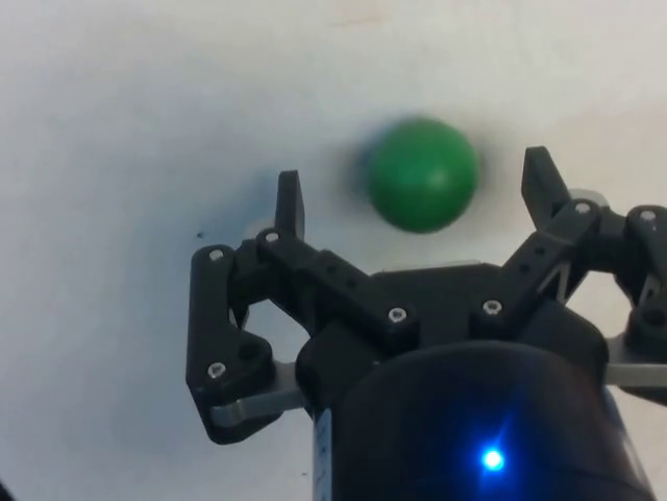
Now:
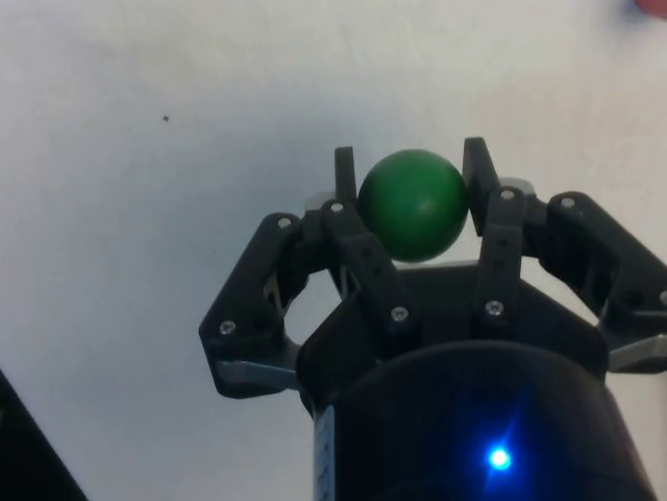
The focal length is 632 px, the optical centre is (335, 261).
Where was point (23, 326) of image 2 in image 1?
[27, 441]
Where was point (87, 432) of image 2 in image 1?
out of view
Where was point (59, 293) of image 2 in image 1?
[69, 410]
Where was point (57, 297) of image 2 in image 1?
[67, 414]
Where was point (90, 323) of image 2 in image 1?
[103, 437]
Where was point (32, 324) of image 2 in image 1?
[38, 439]
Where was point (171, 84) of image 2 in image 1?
[208, 200]
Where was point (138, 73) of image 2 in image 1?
[168, 190]
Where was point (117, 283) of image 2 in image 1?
[135, 399]
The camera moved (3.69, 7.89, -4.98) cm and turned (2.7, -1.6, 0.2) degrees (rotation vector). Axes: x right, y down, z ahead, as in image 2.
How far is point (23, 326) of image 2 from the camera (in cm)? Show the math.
In image 1: (27, 441)
Lens distortion: small
With the camera's turn undone = (27, 441) rotated by (-2.7, 1.6, -0.2) degrees = (45, 472)
Shift in y = 472 - 326 = 146 px
Pixels from centre = 472 - 261 = 211 px
Depth = (focal length × move down - pixels from centre × move ahead) / shift = (632 × 7.89 - 211 × (-4.98)) / 146 = (4986.48 - (-1050.78)) / 146 = 6037.26 / 146 = 41.4 cm
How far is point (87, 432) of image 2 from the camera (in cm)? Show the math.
In image 1: out of view, so can't triangulate
Depth ≈ 46.9 cm
